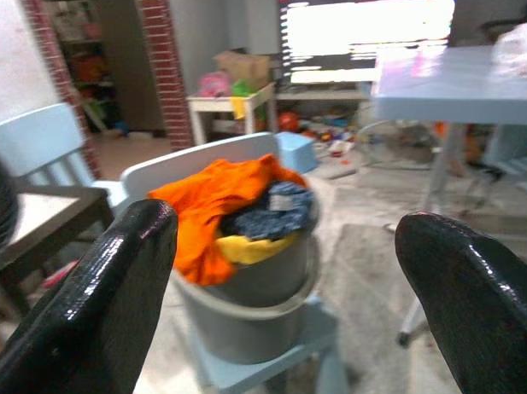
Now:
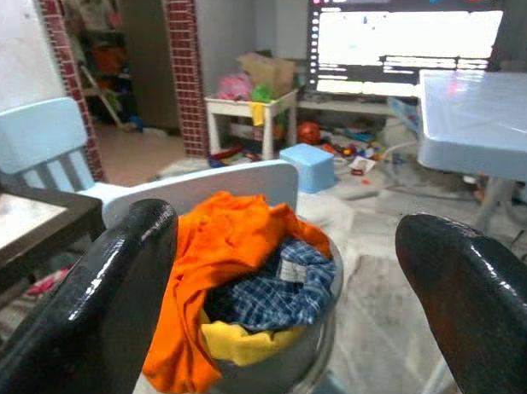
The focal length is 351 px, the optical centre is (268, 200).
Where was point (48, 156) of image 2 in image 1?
[50, 158]
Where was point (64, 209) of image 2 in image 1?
[75, 199]
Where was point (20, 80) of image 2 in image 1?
[18, 90]
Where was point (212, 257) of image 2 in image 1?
[219, 195]
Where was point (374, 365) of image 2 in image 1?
[362, 310]
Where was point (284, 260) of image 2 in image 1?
[273, 195]
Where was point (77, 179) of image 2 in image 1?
[79, 178]
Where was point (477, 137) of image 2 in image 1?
[414, 92]
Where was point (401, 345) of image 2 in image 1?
[385, 293]
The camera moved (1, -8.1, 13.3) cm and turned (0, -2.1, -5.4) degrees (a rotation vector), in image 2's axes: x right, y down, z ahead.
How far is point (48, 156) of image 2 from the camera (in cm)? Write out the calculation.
Match in image 1: (50, 158)
Lens distortion: small
With the camera's turn undone = (50, 158) rotated by (0, 2.1, 5.4) degrees = (72, 140)
Disparity in x = 72 - 48 = 24 px
Pixels from centre = 72 - 268 = -196 px
Depth = (focal length * move right - pixels from centre * move ahead) / disparity = (351 * 1 - (-196) * 13.3) / 24 = (351 - (-2606.8)) / 24 = 2957.8 / 24 = 123.2 cm
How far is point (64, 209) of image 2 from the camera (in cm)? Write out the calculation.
Match in image 1: (75, 199)
Lens distortion: small
With the camera's turn undone = (75, 199) rotated by (0, 2.1, 5.4) degrees = (92, 182)
Disparity in x = 92 - 64 = 28 px
Pixels from centre = 92 - 268 = -176 px
Depth = (focal length * move right - pixels from centre * move ahead) / disparity = (351 * 1 - (-176) * 13.3) / 28 = (351 - (-2340.8)) / 28 = 2691.8 / 28 = 96.1 cm
